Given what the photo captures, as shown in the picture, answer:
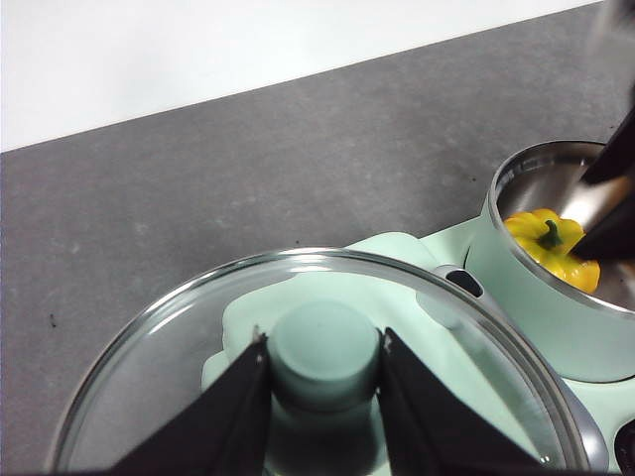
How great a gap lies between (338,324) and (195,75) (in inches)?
21.99

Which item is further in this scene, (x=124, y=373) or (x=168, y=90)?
(x=168, y=90)

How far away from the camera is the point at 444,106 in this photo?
0.620 meters

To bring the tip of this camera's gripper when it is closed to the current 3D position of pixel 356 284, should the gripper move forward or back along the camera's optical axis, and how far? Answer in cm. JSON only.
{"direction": "forward", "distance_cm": 6.7}

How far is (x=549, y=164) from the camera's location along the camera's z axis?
341 millimetres

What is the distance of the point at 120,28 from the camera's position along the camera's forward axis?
51.1 cm

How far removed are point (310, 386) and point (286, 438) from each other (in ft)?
0.066

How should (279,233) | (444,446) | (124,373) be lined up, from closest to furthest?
1. (444,446)
2. (124,373)
3. (279,233)

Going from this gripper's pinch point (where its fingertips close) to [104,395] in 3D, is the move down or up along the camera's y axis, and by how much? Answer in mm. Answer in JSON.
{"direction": "down", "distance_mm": 22}

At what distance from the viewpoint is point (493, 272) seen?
30.7 centimetres

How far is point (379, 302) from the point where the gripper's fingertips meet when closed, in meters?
0.065

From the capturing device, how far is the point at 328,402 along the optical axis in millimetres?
106

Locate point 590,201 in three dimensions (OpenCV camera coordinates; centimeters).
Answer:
(21.3, -2.9, 36.3)

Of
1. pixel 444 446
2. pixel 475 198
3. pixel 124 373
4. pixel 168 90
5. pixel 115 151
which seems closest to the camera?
pixel 444 446

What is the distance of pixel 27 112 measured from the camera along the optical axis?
53.2 centimetres

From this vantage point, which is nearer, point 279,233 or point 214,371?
point 214,371

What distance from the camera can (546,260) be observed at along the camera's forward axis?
1.014 feet

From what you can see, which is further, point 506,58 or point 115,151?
point 506,58

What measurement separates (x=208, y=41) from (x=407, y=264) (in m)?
0.492

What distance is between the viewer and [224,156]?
55.0 centimetres

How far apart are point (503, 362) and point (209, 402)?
0.117m

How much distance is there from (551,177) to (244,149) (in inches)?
13.80

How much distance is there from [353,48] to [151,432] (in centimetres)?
63.5

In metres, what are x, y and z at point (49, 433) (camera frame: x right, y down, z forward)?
(-0.206, 0.146, 0.338)

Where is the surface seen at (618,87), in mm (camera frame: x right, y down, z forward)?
(423, -217, 650)

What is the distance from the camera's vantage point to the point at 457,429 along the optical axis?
0.075 metres

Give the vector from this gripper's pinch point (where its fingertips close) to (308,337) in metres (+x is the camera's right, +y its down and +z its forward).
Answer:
(-0.005, -0.005, -0.010)
